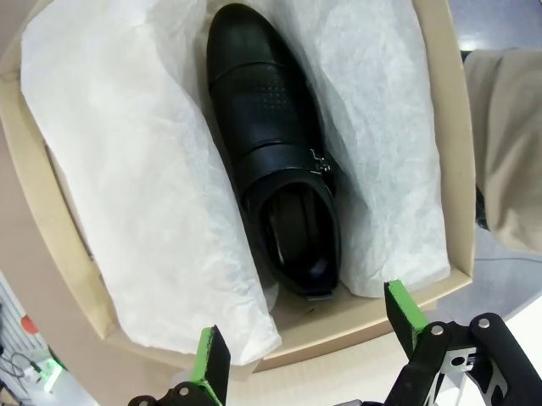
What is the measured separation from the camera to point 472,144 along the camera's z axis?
0.695ft

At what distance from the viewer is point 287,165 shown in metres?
0.229

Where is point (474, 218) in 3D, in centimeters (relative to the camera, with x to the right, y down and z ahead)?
(17.7, 1.1, 22.6)

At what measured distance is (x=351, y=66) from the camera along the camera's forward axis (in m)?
0.201

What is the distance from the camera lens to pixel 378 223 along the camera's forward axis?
9.31 inches

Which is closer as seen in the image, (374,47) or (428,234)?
(374,47)

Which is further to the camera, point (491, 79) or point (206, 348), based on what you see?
point (491, 79)

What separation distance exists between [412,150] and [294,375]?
248mm

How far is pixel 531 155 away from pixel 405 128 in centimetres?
25.7

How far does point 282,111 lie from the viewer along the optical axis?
0.231m

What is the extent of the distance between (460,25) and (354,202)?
4.355ft

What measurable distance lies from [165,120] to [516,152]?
42.8cm

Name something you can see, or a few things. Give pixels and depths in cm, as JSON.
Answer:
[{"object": "box", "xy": [445, 127], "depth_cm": 23.2}, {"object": "shoe", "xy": [272, 161], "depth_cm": 22.9}]

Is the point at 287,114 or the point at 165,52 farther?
the point at 287,114

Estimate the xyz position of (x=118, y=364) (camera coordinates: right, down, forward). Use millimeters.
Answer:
(-246, 252, 399)

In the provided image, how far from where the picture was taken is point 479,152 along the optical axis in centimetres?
40.0

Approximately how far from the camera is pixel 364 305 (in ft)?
0.871

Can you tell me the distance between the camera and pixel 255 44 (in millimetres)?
220
